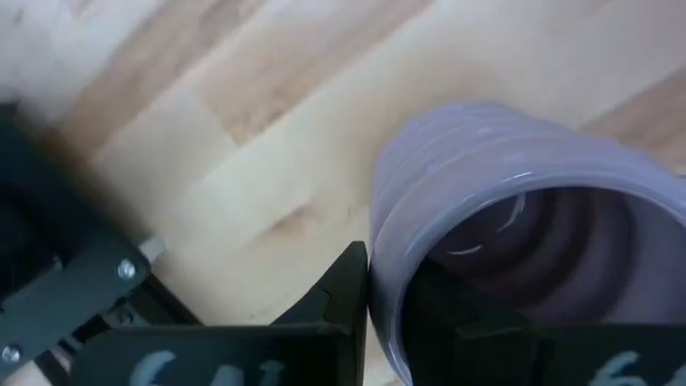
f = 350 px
Relative to the camera, the point at x=195, y=308 sits at a depth of 9 inches.
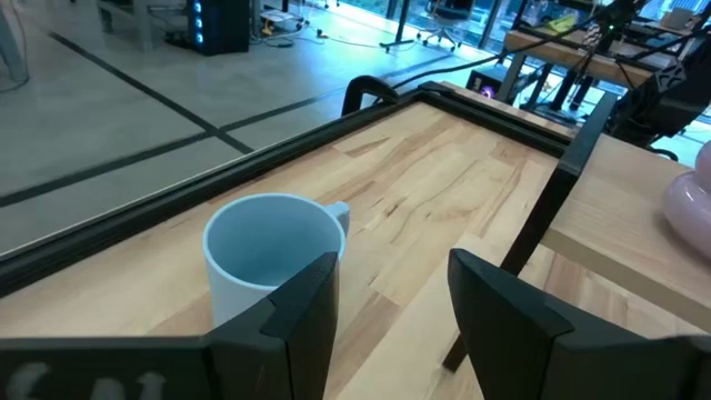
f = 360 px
Relative to the camera, the point at x=312, y=211 sits at a depth of 10 inches.
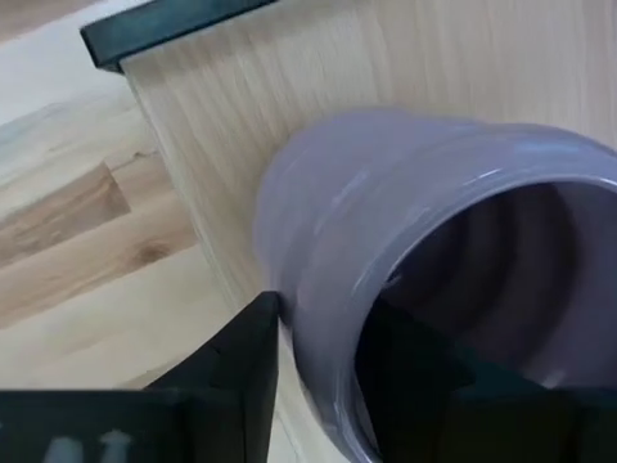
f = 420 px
Relative to the camera, the point at x=612, y=93 sits at a depth of 8 inches.
